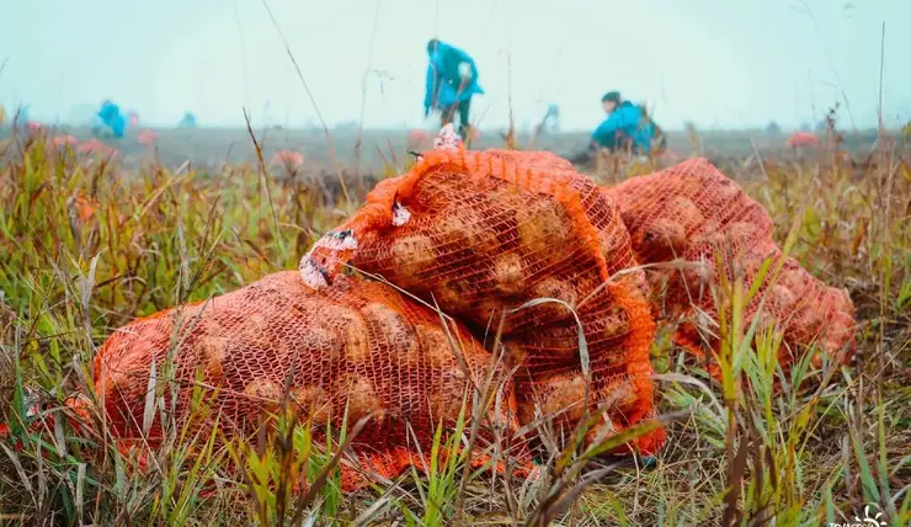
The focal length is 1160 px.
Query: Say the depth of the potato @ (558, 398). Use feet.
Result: 5.1
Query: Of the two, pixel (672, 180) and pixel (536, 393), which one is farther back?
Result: pixel (672, 180)
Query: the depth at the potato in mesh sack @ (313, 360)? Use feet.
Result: 4.8
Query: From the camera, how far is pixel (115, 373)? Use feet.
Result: 4.6
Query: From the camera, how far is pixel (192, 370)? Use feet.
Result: 4.7
